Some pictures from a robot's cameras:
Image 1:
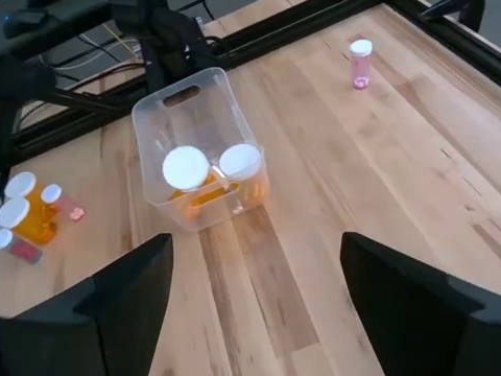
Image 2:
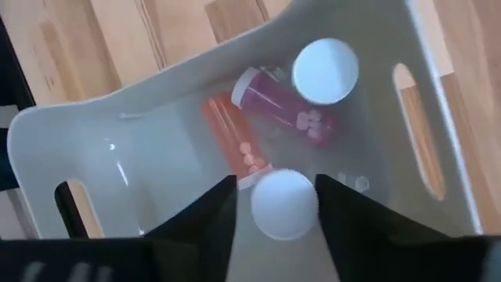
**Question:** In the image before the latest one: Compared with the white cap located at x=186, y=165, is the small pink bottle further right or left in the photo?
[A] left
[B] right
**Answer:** B

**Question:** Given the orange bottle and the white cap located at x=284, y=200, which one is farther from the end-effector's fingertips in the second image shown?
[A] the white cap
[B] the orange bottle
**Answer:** B

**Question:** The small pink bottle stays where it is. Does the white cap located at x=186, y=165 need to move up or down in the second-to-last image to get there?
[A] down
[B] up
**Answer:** B

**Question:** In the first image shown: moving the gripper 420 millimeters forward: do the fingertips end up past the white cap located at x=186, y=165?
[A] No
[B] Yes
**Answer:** B

